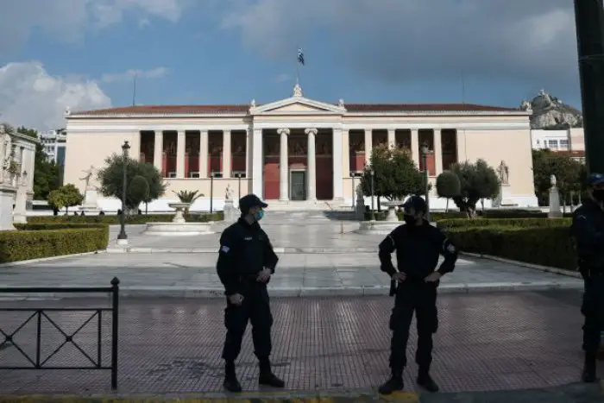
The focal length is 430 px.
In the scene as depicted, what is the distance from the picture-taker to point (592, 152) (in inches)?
192

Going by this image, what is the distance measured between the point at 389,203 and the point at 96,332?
80.2 feet

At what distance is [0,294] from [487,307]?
9.94 meters

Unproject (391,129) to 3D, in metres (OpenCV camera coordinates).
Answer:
(12.34, -10.02, 58.94)

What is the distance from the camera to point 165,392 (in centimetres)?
383

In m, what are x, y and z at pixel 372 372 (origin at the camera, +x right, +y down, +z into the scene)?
(0.73, 1.77, 4.41)

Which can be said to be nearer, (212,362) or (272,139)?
(212,362)

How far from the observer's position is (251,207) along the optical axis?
404 cm

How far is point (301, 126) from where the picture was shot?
57.4 metres

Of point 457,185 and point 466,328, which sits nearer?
point 466,328

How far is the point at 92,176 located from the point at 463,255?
5346 centimetres

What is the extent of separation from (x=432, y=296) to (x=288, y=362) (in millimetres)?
1930

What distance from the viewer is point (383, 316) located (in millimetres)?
7219

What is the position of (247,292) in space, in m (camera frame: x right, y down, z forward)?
(-0.50, 0.83, 3.88)

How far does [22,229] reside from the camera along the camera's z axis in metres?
21.1

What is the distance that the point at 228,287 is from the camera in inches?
151

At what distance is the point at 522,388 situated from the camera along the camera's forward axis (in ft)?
12.6

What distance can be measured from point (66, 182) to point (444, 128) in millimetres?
52686

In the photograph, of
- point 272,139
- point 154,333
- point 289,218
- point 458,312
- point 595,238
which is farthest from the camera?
point 272,139

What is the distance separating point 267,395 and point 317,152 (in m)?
58.9

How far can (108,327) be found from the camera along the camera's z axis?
665 cm

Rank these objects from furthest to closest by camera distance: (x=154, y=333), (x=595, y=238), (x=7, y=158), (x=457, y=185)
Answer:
1. (x=457, y=185)
2. (x=7, y=158)
3. (x=154, y=333)
4. (x=595, y=238)
